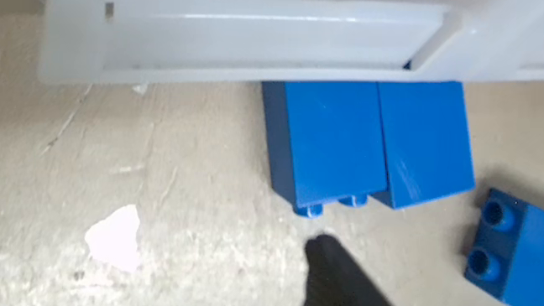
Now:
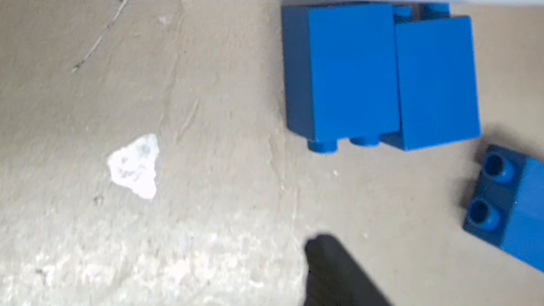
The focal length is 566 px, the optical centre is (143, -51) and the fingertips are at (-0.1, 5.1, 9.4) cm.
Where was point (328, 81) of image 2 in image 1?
[309, 146]
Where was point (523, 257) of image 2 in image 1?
out of view
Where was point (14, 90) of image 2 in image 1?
out of view
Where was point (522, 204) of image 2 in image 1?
[523, 253]
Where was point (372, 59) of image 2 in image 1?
[353, 122]
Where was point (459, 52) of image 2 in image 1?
[444, 109]
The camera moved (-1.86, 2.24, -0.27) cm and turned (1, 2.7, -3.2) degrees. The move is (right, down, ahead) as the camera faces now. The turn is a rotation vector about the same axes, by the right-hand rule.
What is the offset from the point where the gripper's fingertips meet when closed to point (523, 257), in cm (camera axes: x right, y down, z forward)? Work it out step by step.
Same point in image 1: out of view, so can't triangulate
Estimated depth ≈ 19.2 cm
Right of the camera ≈ 13.0 cm
Down from the camera ≈ 9.8 cm
From the fingertips = (right, down, depth) − fingertips = (13.0, 9.8, 19.2) − (-0.1, 5.1, 9.4) = (13.1, 4.7, 9.8) cm
Between the fingers? no
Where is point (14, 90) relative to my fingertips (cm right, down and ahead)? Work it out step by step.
Same point in image 1: out of view, so can't triangulate
Estimated depth ≈ 16.0 cm
Right of the camera ≈ -3.6 cm
Down from the camera ≈ 3.7 cm
From the fingertips = (right, down, depth) − fingertips = (-3.6, 3.7, 16.0) − (-0.1, 5.1, 9.4) = (-3.5, -1.4, 6.6) cm
Between the fingers? no
